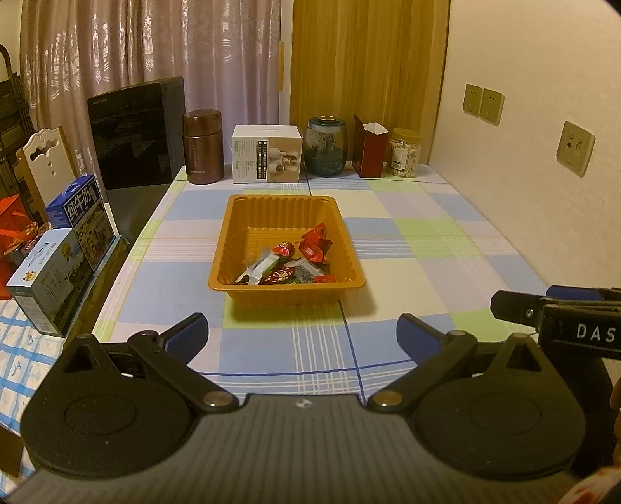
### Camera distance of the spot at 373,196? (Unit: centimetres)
It's roughly 74.3 centimetres from the lens.

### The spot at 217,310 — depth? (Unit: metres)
Somewhere near 0.416 metres.

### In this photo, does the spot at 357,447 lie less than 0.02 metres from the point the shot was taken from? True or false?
false

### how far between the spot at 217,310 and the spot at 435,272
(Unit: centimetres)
Somewhere around 38.9 centimetres.

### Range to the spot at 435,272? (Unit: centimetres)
The camera is 50.1 centimetres from the spot at 435,272.

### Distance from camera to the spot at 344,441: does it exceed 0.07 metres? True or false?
false

